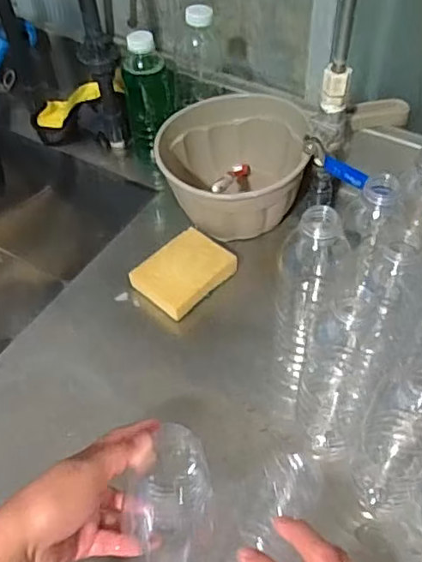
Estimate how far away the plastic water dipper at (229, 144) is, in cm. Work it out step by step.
Endpoints: (153, 156), (310, 156)
True span ≈ 18.7 cm
Apparent span = 310 − 153 = 157 px
Focal length ≈ 590 px
Depth = focal length × true span ÷ apparent span = 590 × 18.7 ÷ 157 = 70.3 cm
